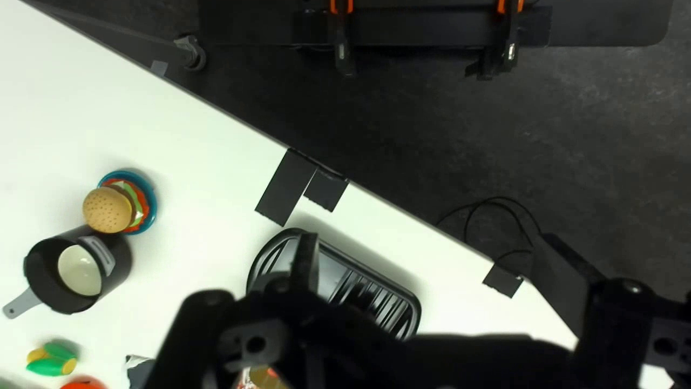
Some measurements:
Query: As seen in the photo, which lies farther from the camera: the spot at (x=191, y=348) or the spot at (x=610, y=261)? Use a full sentence.
Result: Measured from the camera, the farther of the spot at (x=191, y=348) and the spot at (x=610, y=261) is the spot at (x=610, y=261).
Query: Roughly how far is the spot at (x=231, y=261) from the spot at (x=468, y=237) in the actual scene? Report lengths in feet. Use a full sentence.
Result: As the crow flies, the spot at (x=231, y=261) to the spot at (x=468, y=237) is 3 feet.
Query: checking depth order, the spot at (x=583, y=27) or the spot at (x=427, y=218) nearer the camera? Use a full sentence.
Result: Between the spot at (x=427, y=218) and the spot at (x=583, y=27), the nearer to the camera turns out to be the spot at (x=583, y=27).
Query: how much deeper in the frame is the spot at (x=637, y=102) than the spot at (x=231, y=261)
Report lengths in feet. Use a full sentence.
Result: The front-to-back separation from the spot at (x=231, y=261) back to the spot at (x=637, y=102) is 2 feet.
Query: does the spot at (x=468, y=237) sit further than 6.1 feet away from the lens
Result: No
